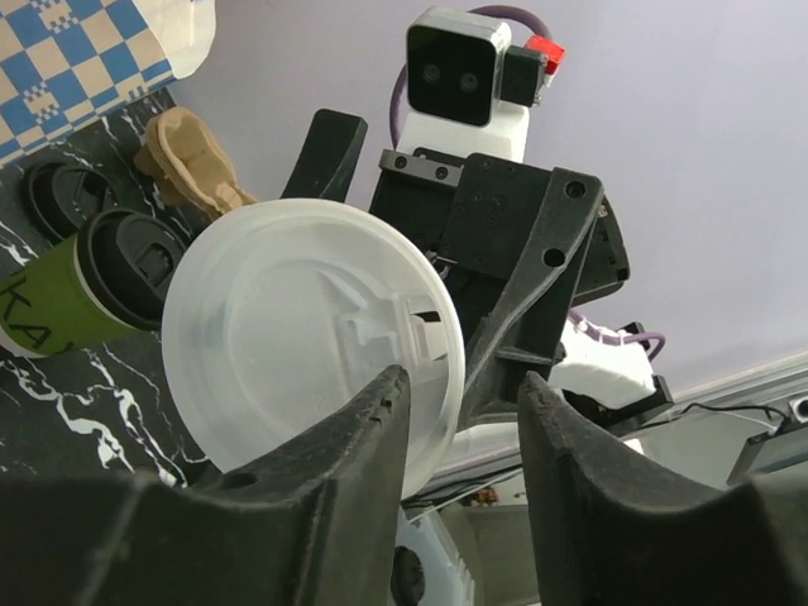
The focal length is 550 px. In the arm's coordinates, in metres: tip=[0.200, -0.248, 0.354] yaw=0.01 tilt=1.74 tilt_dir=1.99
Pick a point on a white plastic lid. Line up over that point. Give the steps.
White plastic lid: pixel (306, 286)
Spot straight below the gripper: (457, 373)
Offset right in the image ≈ -0.035 m
Offset up in the image ≈ 0.016 m
Image right, in the arm's axes = (cos(yaw), sin(yaw)) = (cos(0.01), sin(0.01)) = (1.000, 0.010)
Image up, in the arm's axes = (-sin(yaw), cos(yaw)) = (-0.010, 1.000)
Move = offset right × image right + offset up × image up = -0.035 × (1.000, 0.010) + 0.016 × (-0.010, 1.000) = (-0.035, 0.016) m
Goal = tip + move = (0.200, -0.248) + (-0.035, 0.016) = (0.165, -0.232) m
Distance to move = √((-0.035)² + 0.016²) = 0.038 m
Lined up to begin with (within 0.02 m)? 0.038 ≥ 0.02, so no
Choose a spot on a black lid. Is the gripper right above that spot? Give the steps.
Black lid: pixel (130, 248)
Spot straight below the gripper: (457, 373)
Offset right in the image ≈ -0.055 m
Offset up in the image ≈ 0.211 m
Image right, in the arm's axes = (cos(yaw), sin(yaw)) = (cos(0.01), sin(0.01)) = (1.000, 0.010)
Image up, in the arm's axes = (-sin(yaw), cos(yaw)) = (-0.010, 1.000)
Move = offset right × image right + offset up × image up = -0.055 × (1.000, 0.010) + 0.211 × (-0.010, 1.000) = (-0.057, 0.210) m
Goal = tip + move = (0.200, -0.248) + (-0.057, 0.210) = (0.143, -0.038) m
Distance to move = √((-0.057)² + 0.210²) = 0.218 m
Lined up (within 0.02 m)? 0.218 ≥ 0.02, so no
